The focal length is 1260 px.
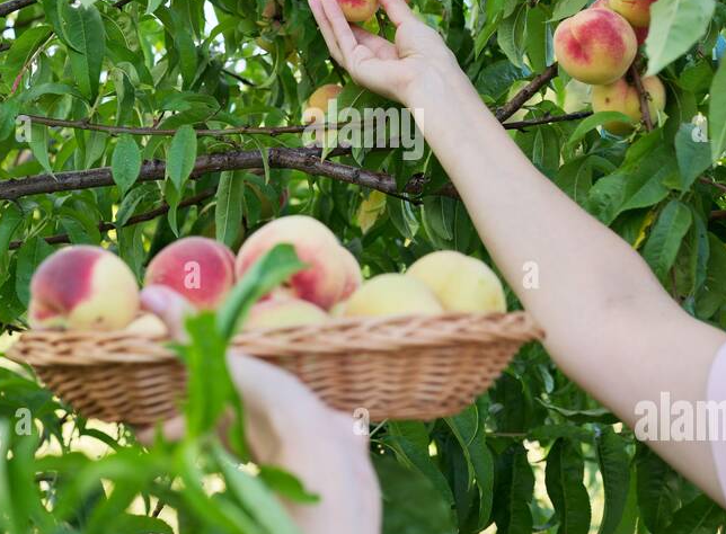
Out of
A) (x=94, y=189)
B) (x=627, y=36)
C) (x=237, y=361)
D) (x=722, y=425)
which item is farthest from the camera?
(x=94, y=189)

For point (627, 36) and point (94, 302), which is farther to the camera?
point (627, 36)

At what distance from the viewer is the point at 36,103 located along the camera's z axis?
1798mm

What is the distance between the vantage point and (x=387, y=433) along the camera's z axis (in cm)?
161

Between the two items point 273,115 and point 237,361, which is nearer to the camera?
point 237,361

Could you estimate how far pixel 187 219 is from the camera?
1.91 metres

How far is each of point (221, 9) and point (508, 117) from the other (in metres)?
0.63

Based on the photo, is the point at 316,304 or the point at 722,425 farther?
the point at 722,425

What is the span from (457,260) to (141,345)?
12.5 inches

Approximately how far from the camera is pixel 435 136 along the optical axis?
1.36 m

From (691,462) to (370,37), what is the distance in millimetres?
667

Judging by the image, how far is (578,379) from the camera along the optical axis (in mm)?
1235

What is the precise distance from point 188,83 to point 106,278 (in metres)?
1.10

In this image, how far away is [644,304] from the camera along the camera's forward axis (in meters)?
1.22

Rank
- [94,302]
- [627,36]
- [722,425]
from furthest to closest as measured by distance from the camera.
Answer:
[627,36] > [722,425] > [94,302]

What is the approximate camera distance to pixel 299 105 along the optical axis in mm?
1993

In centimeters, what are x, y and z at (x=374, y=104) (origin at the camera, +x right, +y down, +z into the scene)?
(1, -20, 157)

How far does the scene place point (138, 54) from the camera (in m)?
1.83

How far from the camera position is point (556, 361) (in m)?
1.25

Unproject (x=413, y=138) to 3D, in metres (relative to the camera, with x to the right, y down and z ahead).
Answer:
(0.06, -0.16, 1.56)

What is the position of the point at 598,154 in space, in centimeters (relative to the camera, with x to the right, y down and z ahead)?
(30, -14, 159)

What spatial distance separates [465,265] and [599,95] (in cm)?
60

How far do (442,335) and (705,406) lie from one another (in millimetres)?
478
